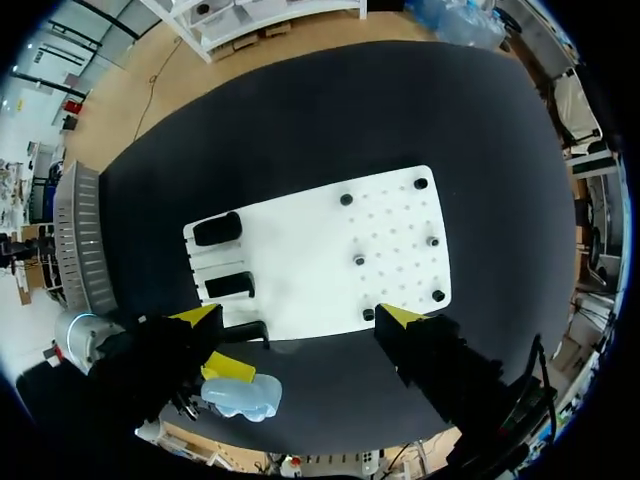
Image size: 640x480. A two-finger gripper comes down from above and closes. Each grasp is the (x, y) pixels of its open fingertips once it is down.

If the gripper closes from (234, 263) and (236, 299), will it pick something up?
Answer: Yes

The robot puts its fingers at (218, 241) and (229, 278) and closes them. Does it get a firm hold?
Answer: No

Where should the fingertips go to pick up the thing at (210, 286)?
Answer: [[232, 262], [241, 300]]

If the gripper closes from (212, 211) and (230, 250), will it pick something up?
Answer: Yes

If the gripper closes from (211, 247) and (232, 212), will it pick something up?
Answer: No

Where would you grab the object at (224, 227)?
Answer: [[219, 208], [229, 252]]

